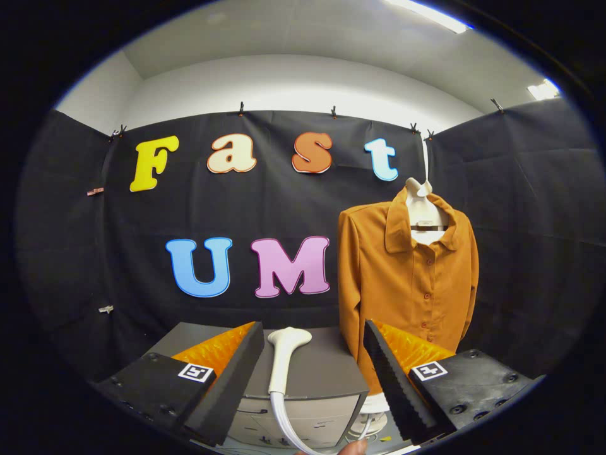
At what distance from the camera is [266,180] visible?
0.91 m

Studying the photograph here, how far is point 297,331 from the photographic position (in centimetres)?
49.8

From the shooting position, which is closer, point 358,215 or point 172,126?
point 358,215

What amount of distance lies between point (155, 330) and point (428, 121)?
2353 millimetres

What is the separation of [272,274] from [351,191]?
23.44 inches

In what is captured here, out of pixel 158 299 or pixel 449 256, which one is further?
pixel 158 299

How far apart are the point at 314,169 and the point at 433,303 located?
2.707 feet

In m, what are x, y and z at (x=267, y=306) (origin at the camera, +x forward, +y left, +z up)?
(0.884, 0.167, -0.415)

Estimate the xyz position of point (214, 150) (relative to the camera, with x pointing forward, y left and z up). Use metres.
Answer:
(0.864, 0.424, 0.422)

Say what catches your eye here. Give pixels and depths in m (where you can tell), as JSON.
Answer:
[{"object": "orange button-up shirt", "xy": [409, 277], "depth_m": 0.406}, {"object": "white hanger", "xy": [423, 212]}, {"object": "grey cabinet", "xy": [324, 373], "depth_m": 0.332}]

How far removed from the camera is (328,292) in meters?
0.94

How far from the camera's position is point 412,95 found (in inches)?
45.37

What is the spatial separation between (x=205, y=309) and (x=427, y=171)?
1591 millimetres

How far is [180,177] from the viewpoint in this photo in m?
0.82

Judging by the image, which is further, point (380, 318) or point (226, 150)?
point (226, 150)

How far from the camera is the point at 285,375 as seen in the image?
0.32 m

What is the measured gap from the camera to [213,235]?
2.785ft

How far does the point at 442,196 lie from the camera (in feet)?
3.38
